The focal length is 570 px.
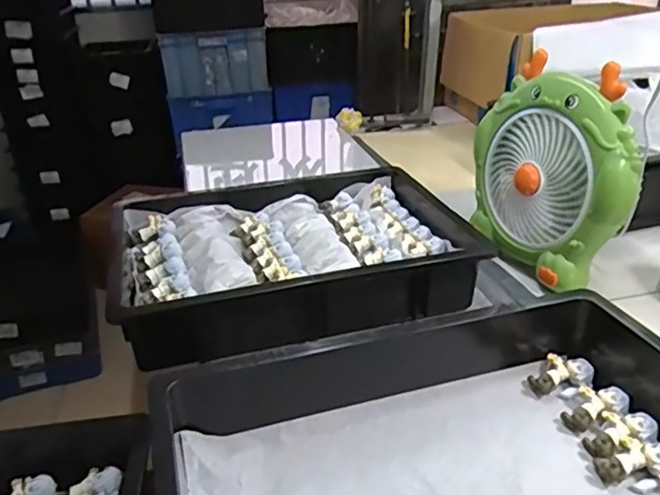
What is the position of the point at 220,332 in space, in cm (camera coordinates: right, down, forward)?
(-12.0, 9.3, 62.4)

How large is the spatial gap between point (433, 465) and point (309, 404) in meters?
0.118

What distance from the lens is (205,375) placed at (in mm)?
470

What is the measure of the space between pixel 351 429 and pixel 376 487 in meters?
0.065

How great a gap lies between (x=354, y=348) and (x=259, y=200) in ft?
1.417

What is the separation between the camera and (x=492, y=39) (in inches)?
52.65

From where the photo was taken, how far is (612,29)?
1093 mm

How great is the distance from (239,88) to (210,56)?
0.210 m

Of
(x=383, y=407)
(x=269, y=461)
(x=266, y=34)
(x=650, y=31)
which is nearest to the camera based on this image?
(x=269, y=461)

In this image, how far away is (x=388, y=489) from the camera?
0.464m

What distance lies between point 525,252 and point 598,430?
329 millimetres

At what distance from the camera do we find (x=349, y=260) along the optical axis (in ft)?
2.283

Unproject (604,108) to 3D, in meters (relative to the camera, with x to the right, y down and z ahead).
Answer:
(0.300, -0.153, 0.635)

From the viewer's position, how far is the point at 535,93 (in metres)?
0.694

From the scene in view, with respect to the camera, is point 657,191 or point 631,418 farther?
point 657,191

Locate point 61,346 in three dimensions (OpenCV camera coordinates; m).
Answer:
(-0.983, 0.362, 2.076)

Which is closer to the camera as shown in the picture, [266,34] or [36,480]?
[36,480]

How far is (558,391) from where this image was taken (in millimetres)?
555

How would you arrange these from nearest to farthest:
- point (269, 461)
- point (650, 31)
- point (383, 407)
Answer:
1. point (269, 461)
2. point (383, 407)
3. point (650, 31)

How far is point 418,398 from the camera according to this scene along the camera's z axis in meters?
0.546

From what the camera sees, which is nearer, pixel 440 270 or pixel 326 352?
pixel 326 352

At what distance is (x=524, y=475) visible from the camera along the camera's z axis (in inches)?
18.88

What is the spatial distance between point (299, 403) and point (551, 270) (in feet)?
1.230
